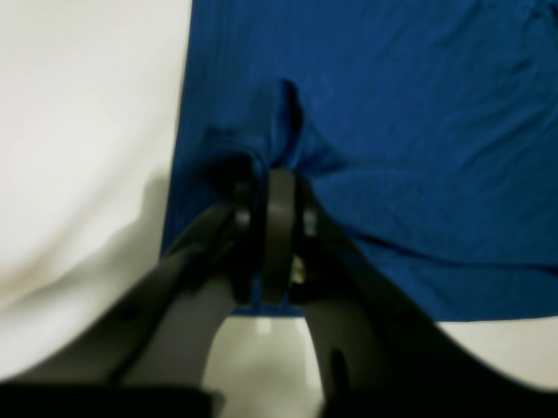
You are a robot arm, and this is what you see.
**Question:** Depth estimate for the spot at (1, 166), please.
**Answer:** Depth: 11.8 centimetres.

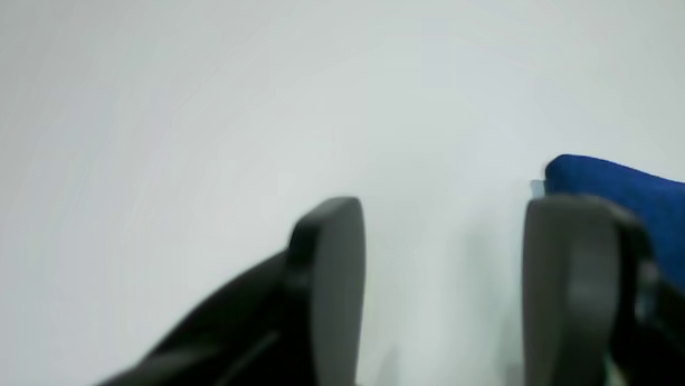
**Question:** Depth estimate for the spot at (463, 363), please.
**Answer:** Depth: 16.0 centimetres.

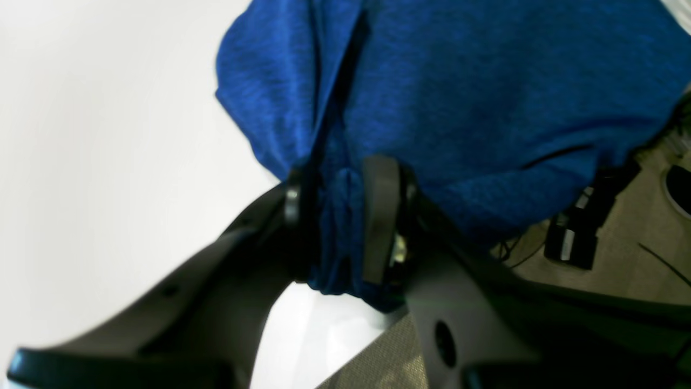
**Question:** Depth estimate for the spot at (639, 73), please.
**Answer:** Depth: 12.9 centimetres.

